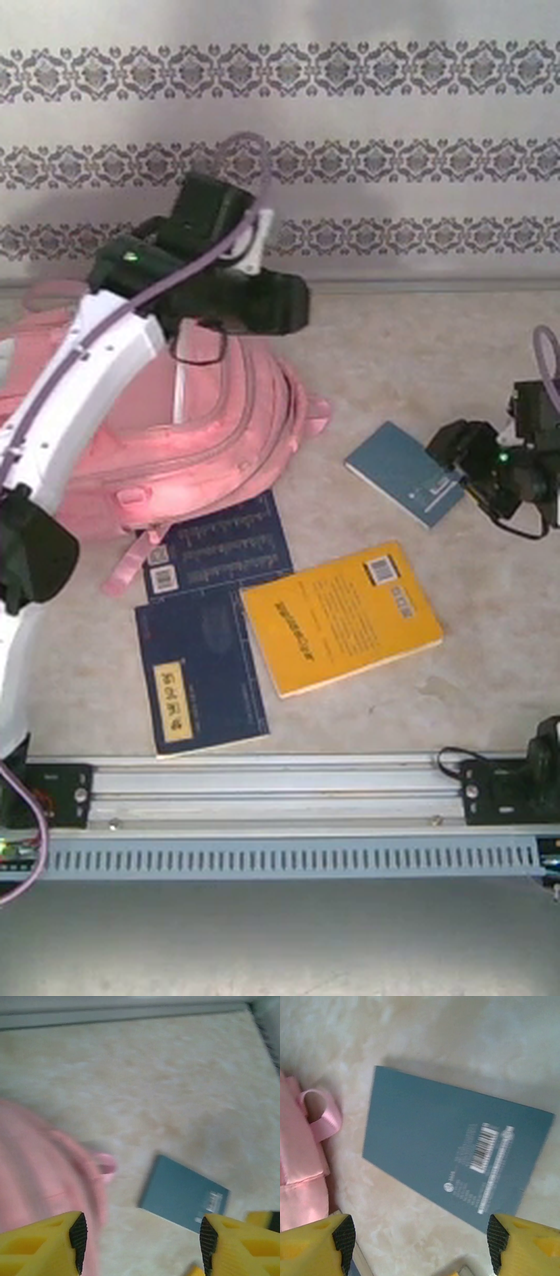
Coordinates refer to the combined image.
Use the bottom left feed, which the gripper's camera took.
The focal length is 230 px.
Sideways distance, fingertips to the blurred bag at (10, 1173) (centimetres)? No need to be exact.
12 centimetres to the left
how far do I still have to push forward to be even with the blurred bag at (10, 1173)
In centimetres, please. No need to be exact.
11 centimetres
